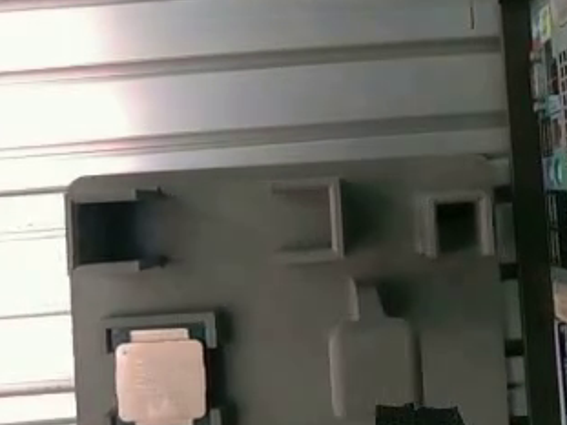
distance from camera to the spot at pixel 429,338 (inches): 14.4
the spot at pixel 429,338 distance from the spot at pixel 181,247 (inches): 5.3
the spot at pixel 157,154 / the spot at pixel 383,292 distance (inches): 5.4
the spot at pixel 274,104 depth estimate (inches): 14.8
